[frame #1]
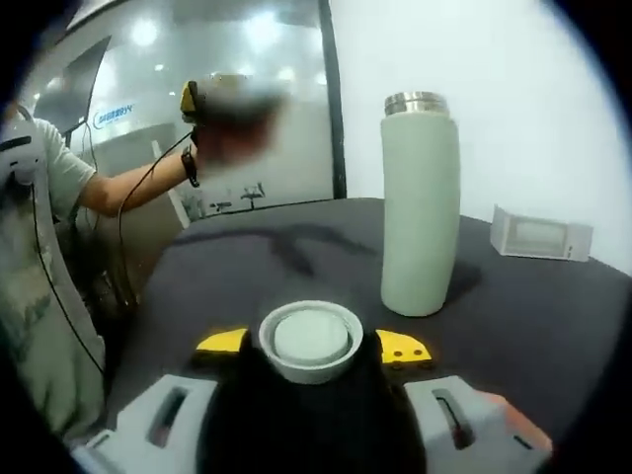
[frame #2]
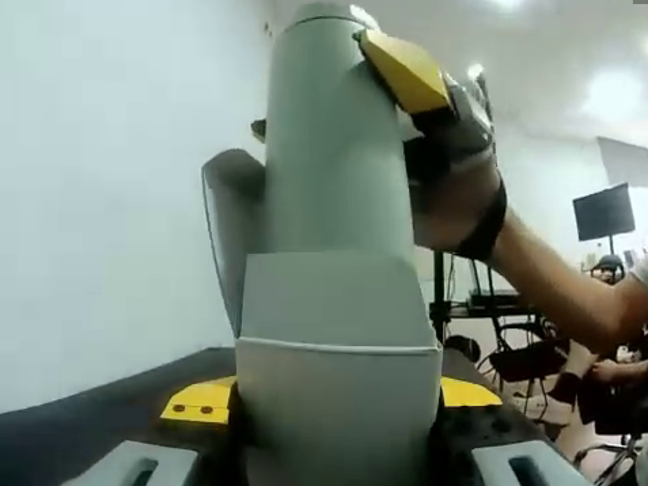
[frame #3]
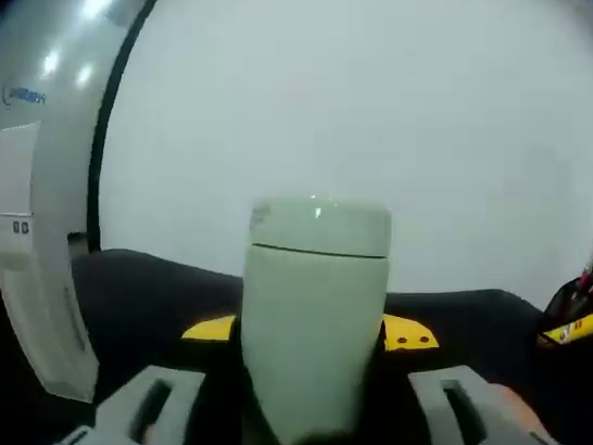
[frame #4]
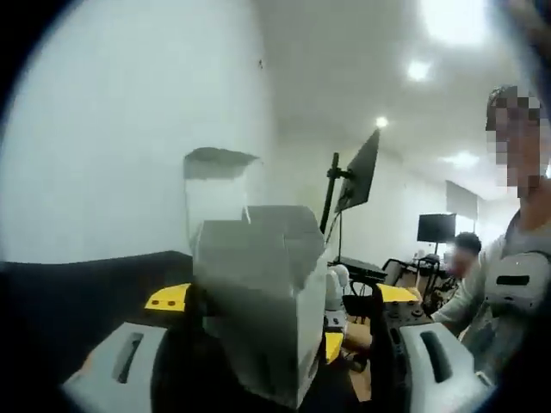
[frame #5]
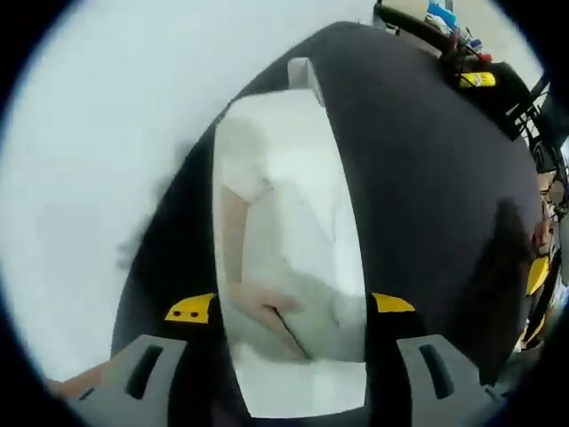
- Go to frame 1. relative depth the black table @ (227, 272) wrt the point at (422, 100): 13 cm
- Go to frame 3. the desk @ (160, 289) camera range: 40 cm
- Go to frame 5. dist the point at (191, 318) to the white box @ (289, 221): 7 cm
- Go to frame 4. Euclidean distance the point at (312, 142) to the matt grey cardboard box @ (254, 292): 264 cm
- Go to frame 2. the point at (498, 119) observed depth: 222 cm
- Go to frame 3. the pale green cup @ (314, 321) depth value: 8 cm
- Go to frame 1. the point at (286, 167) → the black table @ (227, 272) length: 75 cm
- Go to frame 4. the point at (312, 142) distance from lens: 249 cm
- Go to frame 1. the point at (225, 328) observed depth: 14 cm
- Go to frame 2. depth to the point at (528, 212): 214 cm
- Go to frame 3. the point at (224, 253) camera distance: 55 cm
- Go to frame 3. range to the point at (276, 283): 8 cm
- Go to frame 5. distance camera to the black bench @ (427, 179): 15 cm
